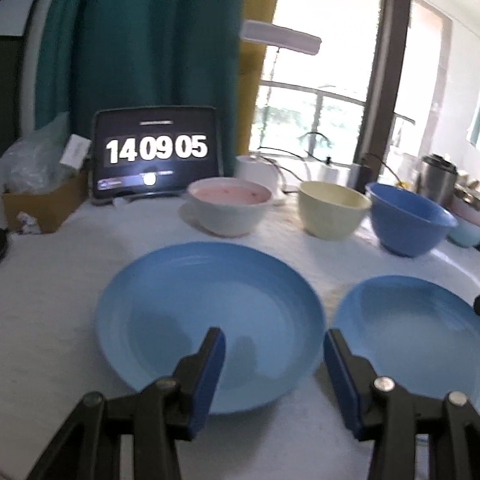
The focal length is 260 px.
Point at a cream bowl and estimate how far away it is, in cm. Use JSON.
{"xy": [332, 213], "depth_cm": 34.3}
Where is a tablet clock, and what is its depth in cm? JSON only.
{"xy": [154, 155], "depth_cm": 39.6}
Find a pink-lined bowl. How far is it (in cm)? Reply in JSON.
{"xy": [229, 209], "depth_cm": 29.6}
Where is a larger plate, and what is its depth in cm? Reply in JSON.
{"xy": [421, 348], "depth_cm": 22.0}
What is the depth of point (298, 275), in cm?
25.8
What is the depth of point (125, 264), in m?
0.265
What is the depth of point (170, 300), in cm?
22.8
